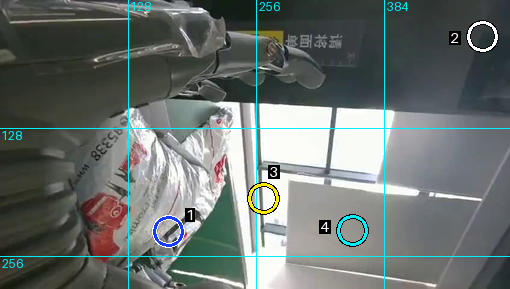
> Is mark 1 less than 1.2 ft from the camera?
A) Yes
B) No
B)
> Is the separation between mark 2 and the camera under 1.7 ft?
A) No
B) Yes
B)
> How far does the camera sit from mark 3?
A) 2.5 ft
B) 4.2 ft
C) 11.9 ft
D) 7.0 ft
C)
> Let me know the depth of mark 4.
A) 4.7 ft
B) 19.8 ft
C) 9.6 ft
C)
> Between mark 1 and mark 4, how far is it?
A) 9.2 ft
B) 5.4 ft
A)
